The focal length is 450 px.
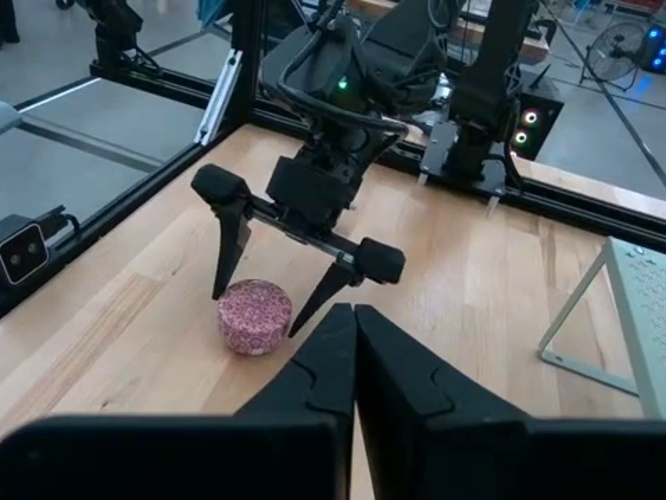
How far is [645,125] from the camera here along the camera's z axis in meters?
3.741

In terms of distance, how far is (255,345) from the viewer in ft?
1.219

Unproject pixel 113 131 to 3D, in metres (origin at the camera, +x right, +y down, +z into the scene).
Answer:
(-1.064, -0.574, 2.118)

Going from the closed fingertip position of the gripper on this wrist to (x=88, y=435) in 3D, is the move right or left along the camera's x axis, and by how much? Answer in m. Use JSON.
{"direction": "left", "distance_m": 0.024}

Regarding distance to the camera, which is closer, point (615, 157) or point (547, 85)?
point (547, 85)

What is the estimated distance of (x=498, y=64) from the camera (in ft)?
1.788

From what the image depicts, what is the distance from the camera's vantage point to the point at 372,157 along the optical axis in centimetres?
38.2

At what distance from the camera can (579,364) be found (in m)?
0.450

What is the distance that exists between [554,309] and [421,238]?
6.65 inches

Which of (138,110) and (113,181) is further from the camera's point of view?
(138,110)

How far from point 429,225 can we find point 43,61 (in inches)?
113.37

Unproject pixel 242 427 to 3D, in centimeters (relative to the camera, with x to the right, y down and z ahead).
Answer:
(-0.7, 1.3, 3.3)

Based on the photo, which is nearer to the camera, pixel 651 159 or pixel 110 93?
pixel 110 93

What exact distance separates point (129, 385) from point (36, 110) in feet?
7.786

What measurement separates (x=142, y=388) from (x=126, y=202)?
0.244 meters

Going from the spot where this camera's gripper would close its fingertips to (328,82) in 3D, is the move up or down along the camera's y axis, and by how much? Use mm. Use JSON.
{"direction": "up", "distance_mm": 135}

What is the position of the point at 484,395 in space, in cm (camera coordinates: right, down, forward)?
(2.2, 2.1, 6.5)

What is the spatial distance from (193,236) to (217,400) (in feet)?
0.661

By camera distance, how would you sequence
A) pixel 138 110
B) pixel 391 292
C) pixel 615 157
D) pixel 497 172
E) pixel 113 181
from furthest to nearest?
1. pixel 615 157
2. pixel 138 110
3. pixel 113 181
4. pixel 497 172
5. pixel 391 292

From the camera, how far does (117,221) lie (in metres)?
0.482

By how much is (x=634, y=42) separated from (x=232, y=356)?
5818 mm

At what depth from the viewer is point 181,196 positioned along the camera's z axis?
0.536m

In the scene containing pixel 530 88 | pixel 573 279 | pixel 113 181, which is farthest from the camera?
pixel 530 88

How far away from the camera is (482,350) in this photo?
0.443m

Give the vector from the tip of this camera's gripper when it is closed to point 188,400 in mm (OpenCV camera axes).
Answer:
(-117, 98, 231)

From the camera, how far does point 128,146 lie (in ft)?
6.710

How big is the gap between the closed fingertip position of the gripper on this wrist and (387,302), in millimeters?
363
